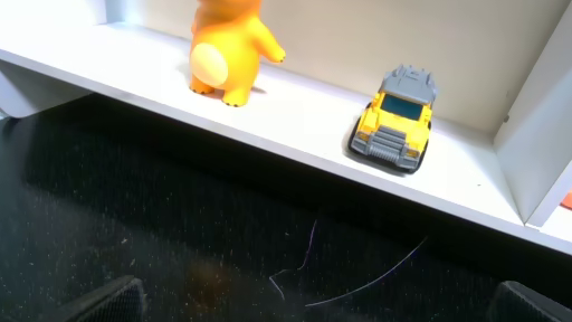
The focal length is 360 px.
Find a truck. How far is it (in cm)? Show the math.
Pixel: (396, 115)
Opposite edges: (369, 104), (430, 126)
Span in pixels = √((430 - 369)² + (126 - 104)²) = 65 px
Actual span ≈ 5.3 cm
Distance = focal length · actual span / span in pixels = 360 · 5.3 / 65 = 29.4 cm
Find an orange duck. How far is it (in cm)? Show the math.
Pixel: (226, 48)
Opposite edges: (190, 49), (283, 49)
Span in pixels = 283 - 190 = 93 px
Actual span ≈ 8.4 cm
Distance = focal length · actual span / span in pixels = 360 · 8.4 / 93 = 32.5 cm
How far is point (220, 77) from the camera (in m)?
0.33
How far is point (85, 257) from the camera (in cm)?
28.4
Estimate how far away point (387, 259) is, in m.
0.36
